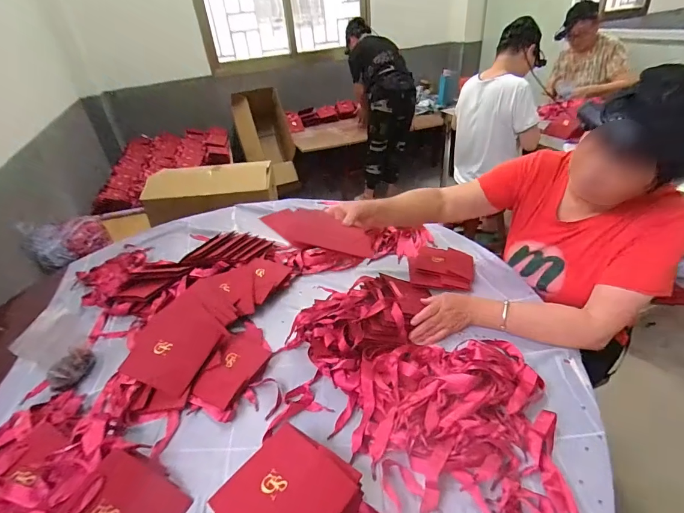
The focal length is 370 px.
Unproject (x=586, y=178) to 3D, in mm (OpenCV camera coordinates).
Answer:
(434, -138, 660)

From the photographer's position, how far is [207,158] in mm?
2618

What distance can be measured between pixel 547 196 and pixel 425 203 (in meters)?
0.266

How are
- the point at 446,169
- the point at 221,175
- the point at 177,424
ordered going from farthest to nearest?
1. the point at 446,169
2. the point at 221,175
3. the point at 177,424

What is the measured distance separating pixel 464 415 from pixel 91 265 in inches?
42.75

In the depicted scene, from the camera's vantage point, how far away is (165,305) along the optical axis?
86.0cm

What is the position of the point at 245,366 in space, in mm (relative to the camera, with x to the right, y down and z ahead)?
(-189, 214, 728)

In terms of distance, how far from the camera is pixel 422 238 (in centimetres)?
106.9

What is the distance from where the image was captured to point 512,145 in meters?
1.607

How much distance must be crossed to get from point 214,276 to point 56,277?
0.493m

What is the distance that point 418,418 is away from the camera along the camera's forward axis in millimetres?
592

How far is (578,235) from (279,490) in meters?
0.739

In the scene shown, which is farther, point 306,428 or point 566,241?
point 566,241

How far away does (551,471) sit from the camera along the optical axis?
1.726ft

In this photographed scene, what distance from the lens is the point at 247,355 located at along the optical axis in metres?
0.753

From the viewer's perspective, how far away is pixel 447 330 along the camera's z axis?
2.502ft

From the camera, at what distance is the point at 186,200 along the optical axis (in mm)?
1613

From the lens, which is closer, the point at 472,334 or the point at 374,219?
the point at 472,334

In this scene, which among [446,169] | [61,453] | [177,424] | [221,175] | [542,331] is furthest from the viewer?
[446,169]

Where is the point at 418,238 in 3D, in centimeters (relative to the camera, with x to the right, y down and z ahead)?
(21.8, -5.3, 106.7)

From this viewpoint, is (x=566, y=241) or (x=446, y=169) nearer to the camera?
(x=566, y=241)

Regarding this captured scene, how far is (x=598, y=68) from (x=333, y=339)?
100.40 inches

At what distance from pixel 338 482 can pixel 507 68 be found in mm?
1680
